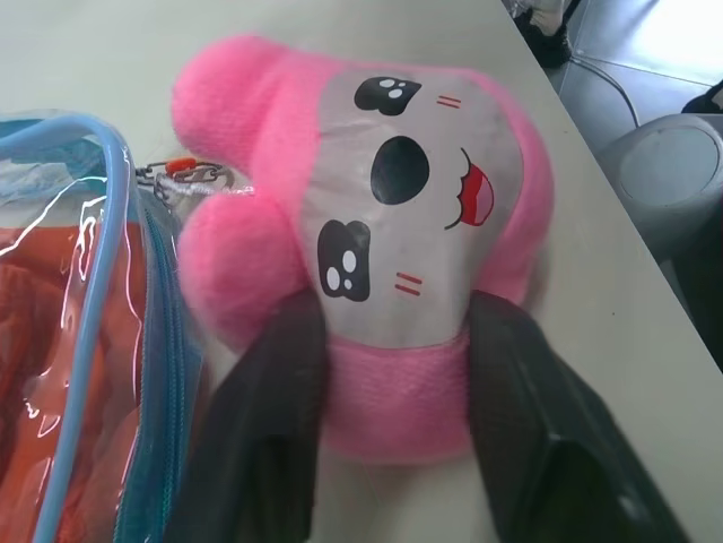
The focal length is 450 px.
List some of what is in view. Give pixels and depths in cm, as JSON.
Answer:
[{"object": "pink plush toy", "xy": [373, 248], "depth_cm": 8.6}]

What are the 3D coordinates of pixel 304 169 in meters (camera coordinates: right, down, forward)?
(-0.012, -0.022, 0.096)

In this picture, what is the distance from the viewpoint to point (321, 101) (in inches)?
4.02

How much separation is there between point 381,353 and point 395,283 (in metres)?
0.01

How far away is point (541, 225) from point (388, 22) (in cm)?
19.1

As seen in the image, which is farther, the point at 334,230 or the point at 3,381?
the point at 3,381

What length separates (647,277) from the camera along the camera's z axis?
0.519 ft

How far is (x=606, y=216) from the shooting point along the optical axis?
0.17 meters

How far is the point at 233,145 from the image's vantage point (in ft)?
0.37

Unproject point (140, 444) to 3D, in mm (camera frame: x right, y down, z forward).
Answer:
(-55, 43, 110)

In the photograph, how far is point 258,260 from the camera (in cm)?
9.1

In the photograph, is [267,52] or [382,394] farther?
[267,52]

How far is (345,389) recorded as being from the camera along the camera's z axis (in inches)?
3.37

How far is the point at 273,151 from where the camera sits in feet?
0.34

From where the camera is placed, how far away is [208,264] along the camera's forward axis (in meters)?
0.09

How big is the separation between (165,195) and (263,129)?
83 mm
